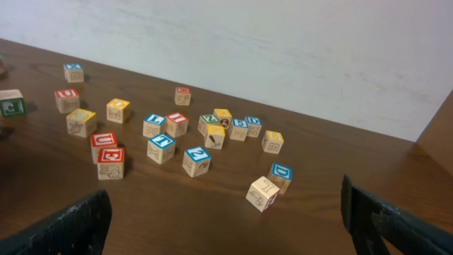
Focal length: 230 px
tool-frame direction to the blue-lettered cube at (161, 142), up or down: Down
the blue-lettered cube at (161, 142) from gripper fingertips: 0.262m
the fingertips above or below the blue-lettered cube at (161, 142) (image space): Below
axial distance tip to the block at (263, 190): 0.173m
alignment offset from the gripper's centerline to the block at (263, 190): Right: 0.051m, then down: 0.135m
